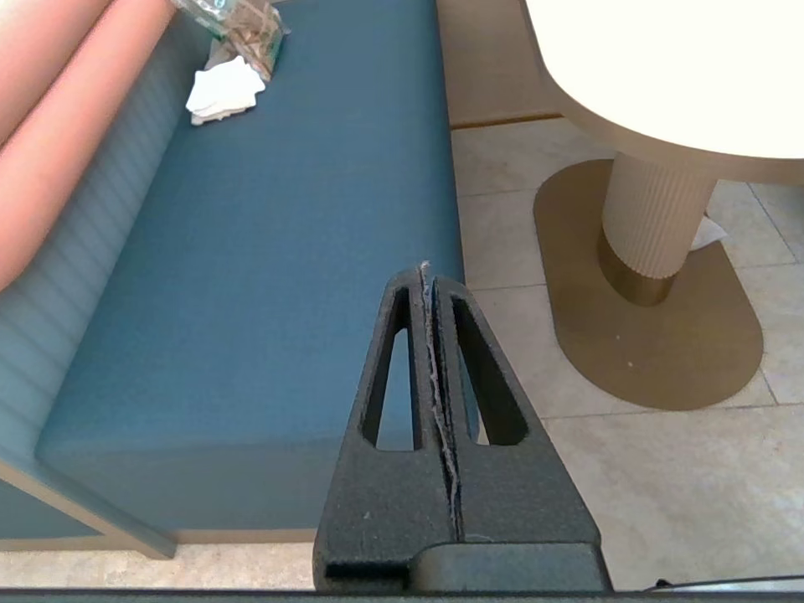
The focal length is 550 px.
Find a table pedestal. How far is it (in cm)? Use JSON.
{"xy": [657, 325], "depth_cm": 124.4}
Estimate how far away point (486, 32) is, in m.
1.595
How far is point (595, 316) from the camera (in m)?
1.284
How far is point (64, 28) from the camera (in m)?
0.734
